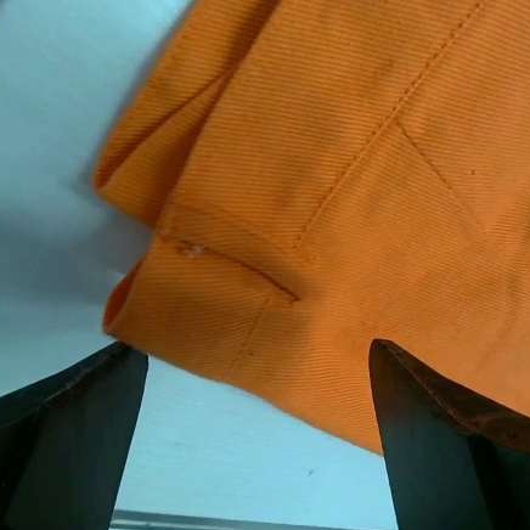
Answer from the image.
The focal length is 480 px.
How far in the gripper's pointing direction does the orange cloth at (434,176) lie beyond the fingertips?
Moving straight along its axis, the tool tip reaches the level of the orange cloth at (434,176) after 4.7cm.
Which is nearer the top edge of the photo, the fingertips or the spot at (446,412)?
The fingertips are closer to the top edge than the spot at (446,412).
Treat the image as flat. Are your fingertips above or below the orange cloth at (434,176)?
The fingertips appear below the orange cloth at (434,176) in the image.
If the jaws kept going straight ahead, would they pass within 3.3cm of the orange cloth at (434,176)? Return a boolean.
false
